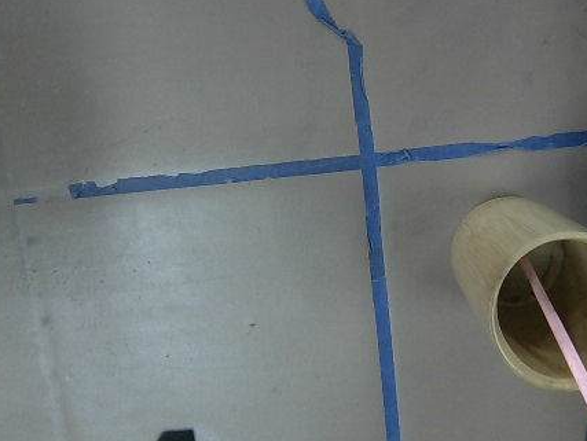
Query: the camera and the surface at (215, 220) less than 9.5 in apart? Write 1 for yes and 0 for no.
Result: 0
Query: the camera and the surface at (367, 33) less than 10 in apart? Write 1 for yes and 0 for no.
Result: 0
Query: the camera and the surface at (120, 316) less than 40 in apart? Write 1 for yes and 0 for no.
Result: 1
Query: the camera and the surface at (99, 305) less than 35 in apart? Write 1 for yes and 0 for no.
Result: 1
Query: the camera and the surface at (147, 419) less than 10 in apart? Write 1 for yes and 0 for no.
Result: 0
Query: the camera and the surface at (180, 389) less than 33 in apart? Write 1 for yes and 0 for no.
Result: 1
